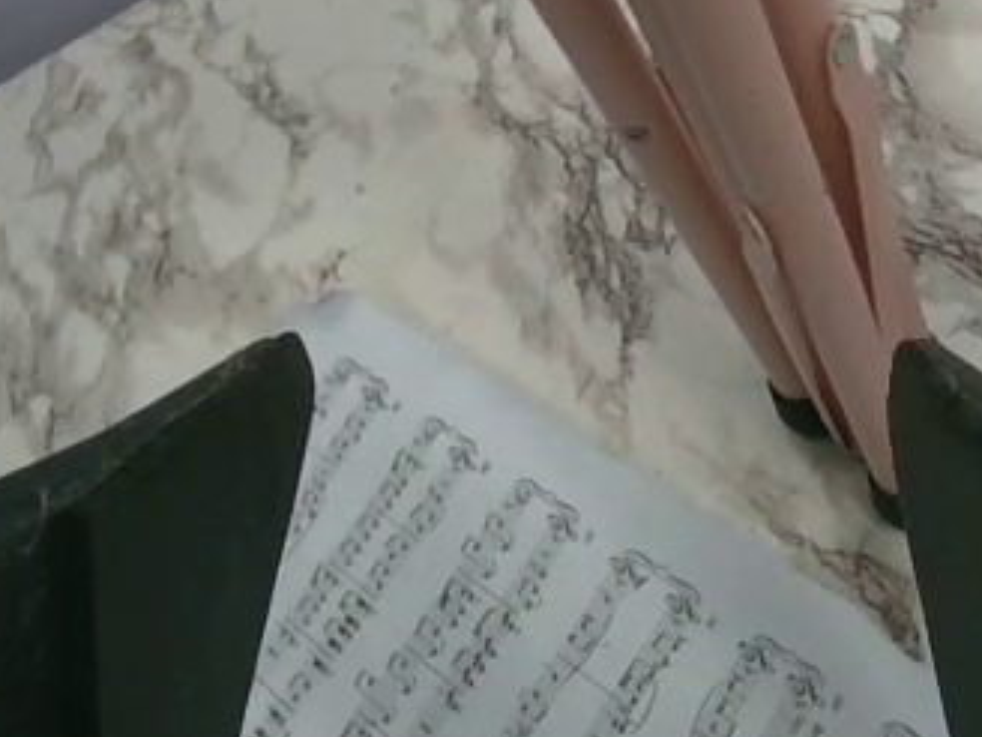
the sheet-music page distance from lens (mm): 325
the sheet-music page horizontal offset from tool tip (mm): left: 18
